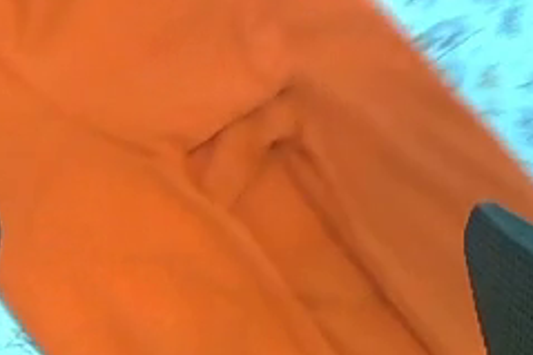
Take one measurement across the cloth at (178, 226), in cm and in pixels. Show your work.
Real size ≈ 22.5 cm
Opposite edges: (35, 338), (408, 48)
Size in the image = √((408 - 35)² + (338 - 48)²) = 472 px
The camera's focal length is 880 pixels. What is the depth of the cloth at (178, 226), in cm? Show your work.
Depth = focal length · real size / size in the image = 880 · 22.5 / 472 = 41.9 cm
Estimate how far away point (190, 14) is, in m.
0.41
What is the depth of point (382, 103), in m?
0.43
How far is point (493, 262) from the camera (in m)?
0.13
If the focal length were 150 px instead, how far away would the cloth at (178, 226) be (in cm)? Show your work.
Depth = focal length · real size / size in the image = 150 · 22.5 / 472 = 7.2 cm
